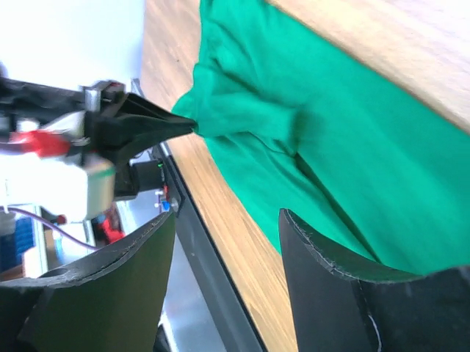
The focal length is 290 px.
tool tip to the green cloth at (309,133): 13.2 centimeters
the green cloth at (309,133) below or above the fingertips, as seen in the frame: above
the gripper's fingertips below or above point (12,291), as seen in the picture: above
